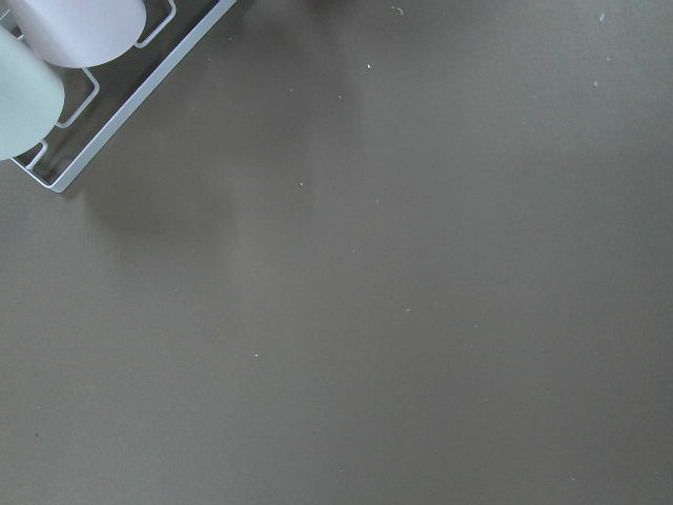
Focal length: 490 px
**Question:** Report the point-to-point distance between the spot at (212, 453) and the spot at (585, 261). (Unit: m) Just the number.
**Answer:** 0.31

**Question:** Need depth of the spot at (326, 401) from the camera. (Unit: m) Just the number.
**Answer:** 0.36

**Question:** In this picture, how far from the camera is the spot at (585, 261), in m? Just the number.
**Answer:** 0.37

**Question:** Work out how far the spot at (408, 294) is from the camera's viewpoint. (Unit: m) Just the number.
**Answer:** 0.37

**Question:** How far is the spot at (643, 278) located from the spot at (645, 418), in m? Just the number.
**Answer:** 0.10

**Question:** How far does the spot at (645, 418) lie from the point of view of this shot, in m? Just the number.
**Answer:** 0.36

